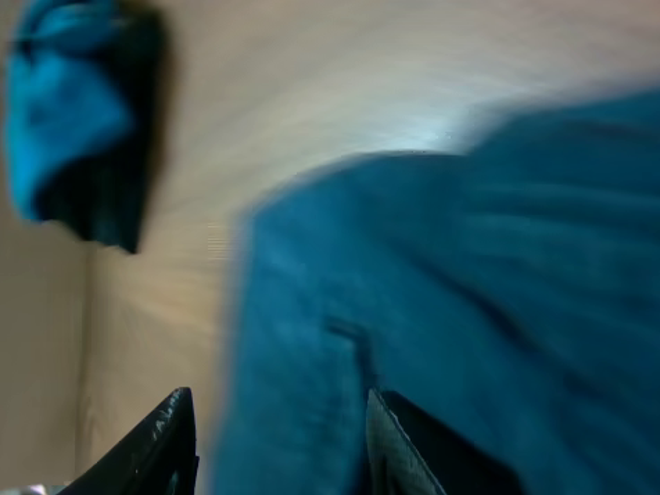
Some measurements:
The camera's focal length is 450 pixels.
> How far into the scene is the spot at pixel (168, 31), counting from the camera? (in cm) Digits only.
44.2
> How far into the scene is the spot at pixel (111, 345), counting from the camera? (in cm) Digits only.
58.0
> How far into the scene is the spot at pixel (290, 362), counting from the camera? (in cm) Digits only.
21.3
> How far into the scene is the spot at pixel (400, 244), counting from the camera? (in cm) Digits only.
16.1
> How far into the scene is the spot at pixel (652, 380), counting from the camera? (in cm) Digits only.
9.9
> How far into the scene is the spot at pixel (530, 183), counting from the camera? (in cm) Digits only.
12.4
